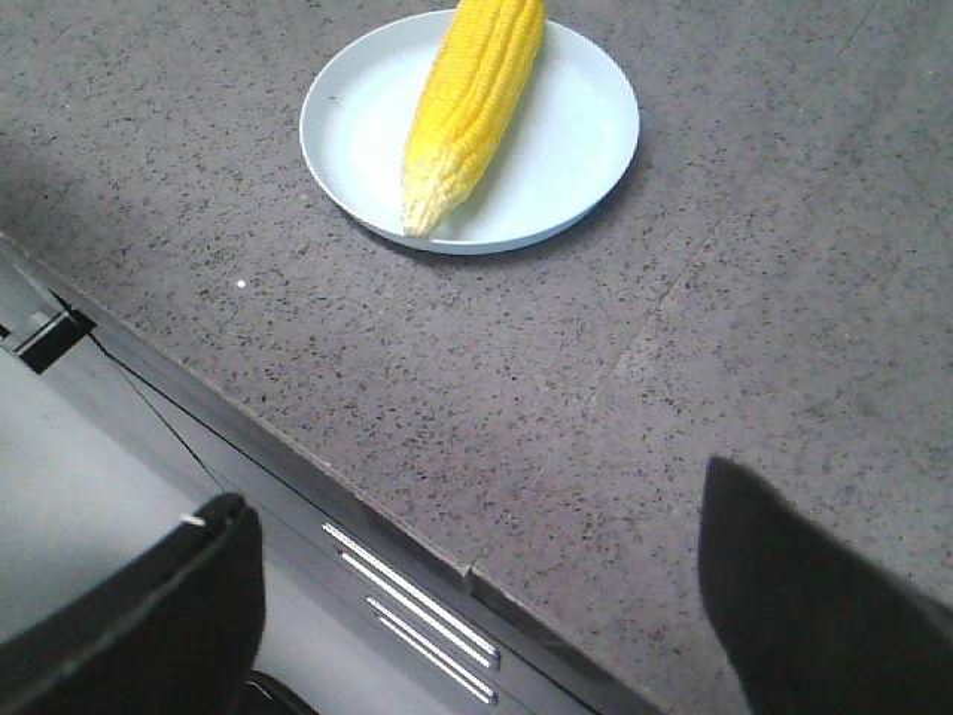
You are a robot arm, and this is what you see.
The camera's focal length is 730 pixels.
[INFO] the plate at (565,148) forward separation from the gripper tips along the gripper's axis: 32.4 cm.
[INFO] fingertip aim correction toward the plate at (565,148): Right by 4.7 cm and up by 2.7 cm.
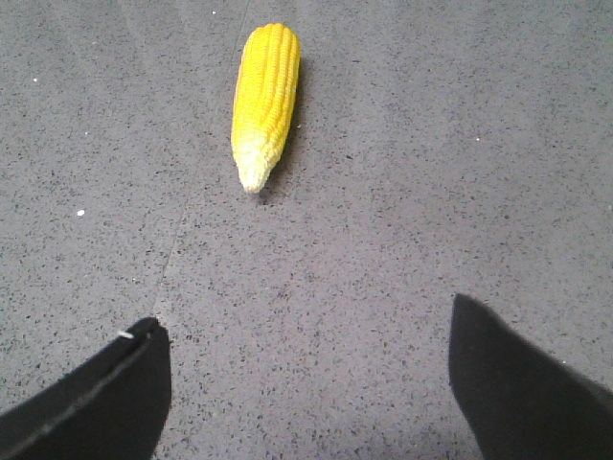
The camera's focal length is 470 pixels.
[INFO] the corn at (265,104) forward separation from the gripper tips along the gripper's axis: 27.2 cm.
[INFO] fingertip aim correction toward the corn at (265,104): Left by 3.4 cm and up by 2.6 cm.
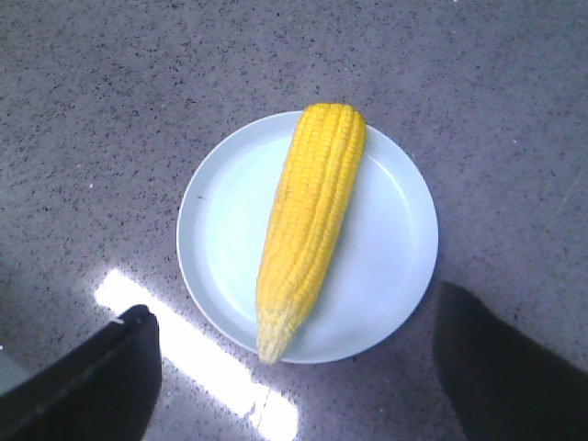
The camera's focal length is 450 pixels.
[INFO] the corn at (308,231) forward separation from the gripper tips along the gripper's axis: 17.0 cm.
